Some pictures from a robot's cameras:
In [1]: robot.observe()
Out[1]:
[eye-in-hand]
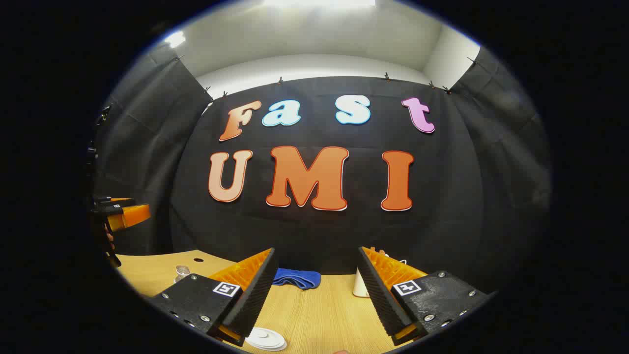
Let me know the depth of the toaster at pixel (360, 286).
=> 15.0 inches.
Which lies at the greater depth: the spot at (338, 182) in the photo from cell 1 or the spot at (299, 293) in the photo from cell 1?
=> The spot at (338, 182) in the photo from cell 1.
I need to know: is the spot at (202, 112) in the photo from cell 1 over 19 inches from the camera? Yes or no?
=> Yes.
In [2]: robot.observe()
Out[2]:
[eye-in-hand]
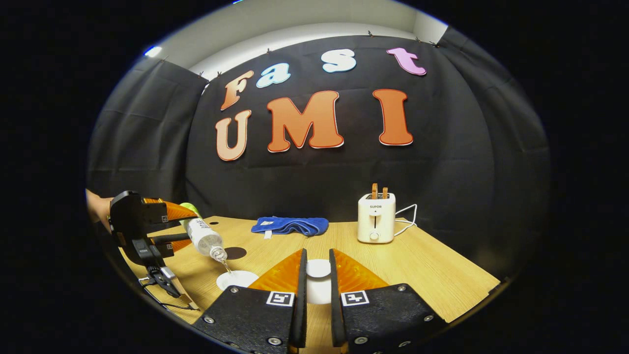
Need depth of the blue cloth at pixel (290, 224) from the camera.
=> 23.9 inches.
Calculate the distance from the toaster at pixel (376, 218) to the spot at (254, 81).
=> 41.4 inches.
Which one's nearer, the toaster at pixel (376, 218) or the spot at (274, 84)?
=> The toaster at pixel (376, 218).
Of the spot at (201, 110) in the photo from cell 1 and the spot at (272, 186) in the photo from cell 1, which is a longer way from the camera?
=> The spot at (201, 110) in the photo from cell 1.
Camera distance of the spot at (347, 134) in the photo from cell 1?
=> 27.3 inches.
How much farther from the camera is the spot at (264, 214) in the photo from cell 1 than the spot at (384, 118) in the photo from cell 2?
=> 5.0 inches.
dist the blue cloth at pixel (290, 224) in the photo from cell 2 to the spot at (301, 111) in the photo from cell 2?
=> 22.6 inches.
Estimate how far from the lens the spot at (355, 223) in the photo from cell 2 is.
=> 25.5 inches.
